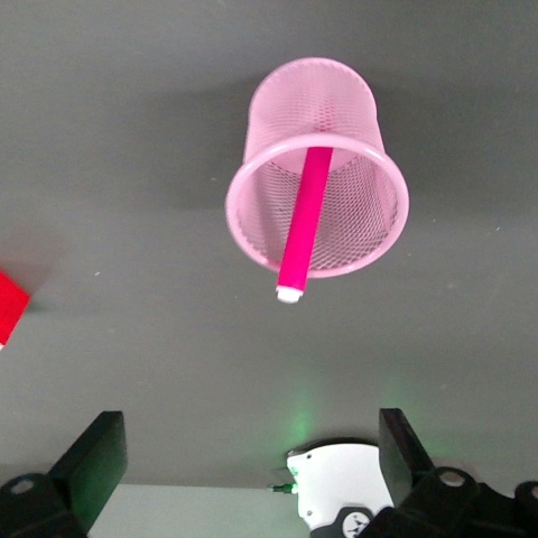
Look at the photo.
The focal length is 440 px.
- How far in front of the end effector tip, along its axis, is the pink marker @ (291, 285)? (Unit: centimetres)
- Roughly 6.6 cm.
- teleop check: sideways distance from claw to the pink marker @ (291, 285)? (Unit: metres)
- 0.016 m right.
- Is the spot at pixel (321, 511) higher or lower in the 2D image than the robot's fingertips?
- Lower.
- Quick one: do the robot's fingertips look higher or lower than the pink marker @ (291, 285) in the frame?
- Lower.
